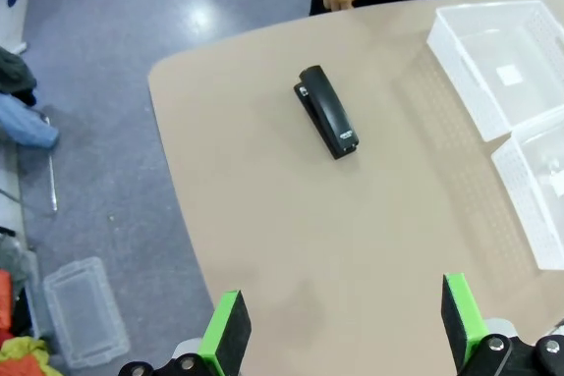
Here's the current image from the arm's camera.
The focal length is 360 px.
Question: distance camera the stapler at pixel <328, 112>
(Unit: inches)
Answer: 16.8 in

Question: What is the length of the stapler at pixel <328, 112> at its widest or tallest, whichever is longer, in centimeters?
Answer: 12.0 cm

